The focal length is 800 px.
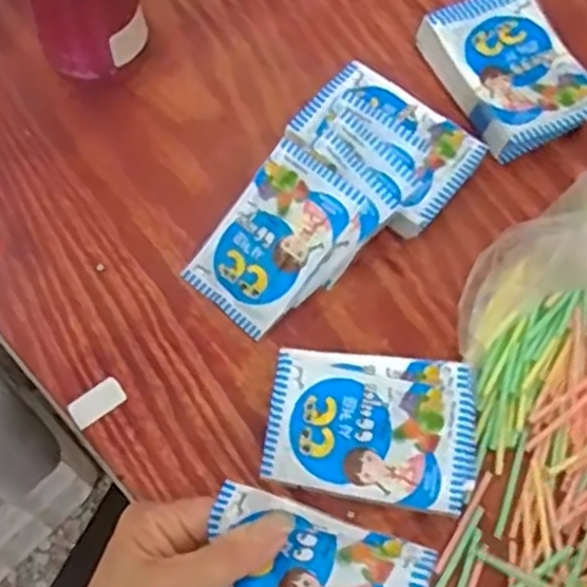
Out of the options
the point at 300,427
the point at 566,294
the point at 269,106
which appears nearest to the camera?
the point at 300,427

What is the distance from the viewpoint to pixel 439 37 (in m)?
0.529

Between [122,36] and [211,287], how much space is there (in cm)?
17.1

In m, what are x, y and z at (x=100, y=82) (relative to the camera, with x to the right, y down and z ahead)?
(-0.127, -0.138, 0.525)

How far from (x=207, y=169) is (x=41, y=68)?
140 mm

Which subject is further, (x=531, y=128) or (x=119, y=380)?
(x=531, y=128)

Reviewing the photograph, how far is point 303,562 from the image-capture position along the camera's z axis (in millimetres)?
345

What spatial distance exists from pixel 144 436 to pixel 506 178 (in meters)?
0.280

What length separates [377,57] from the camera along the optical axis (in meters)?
0.559

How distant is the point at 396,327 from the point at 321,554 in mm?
171

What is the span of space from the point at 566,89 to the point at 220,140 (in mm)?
219

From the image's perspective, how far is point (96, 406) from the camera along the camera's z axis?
45.1cm

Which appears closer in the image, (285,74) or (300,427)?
(300,427)

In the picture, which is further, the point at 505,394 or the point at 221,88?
the point at 221,88

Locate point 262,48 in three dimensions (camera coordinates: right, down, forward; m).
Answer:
(-0.022, -0.168, 0.559)

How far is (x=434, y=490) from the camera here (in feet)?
1.348

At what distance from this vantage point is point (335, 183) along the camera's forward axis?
0.469m

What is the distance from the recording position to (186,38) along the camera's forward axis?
1.831 ft

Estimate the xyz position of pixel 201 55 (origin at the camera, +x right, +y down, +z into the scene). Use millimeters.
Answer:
(-64, -162, 553)

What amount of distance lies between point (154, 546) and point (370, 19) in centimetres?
39.3

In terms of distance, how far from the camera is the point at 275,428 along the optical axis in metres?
0.418

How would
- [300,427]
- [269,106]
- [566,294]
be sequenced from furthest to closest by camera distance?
[269,106] → [566,294] → [300,427]

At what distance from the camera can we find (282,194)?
47.3 cm
